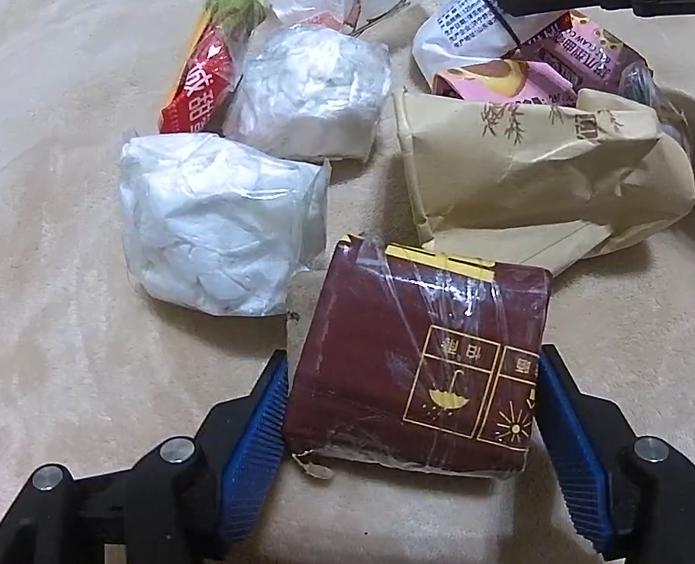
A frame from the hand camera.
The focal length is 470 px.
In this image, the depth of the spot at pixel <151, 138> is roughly 10.9 cm.
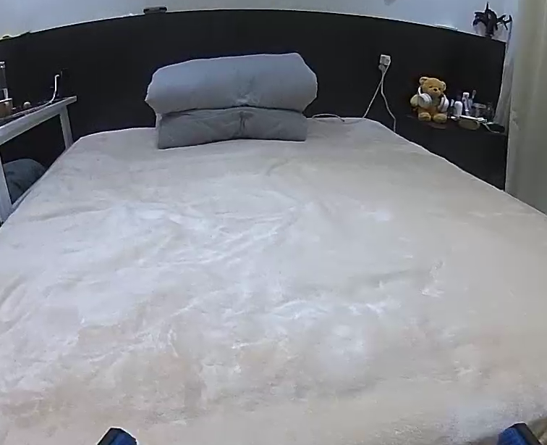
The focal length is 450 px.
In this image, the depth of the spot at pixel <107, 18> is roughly 197.9 cm.
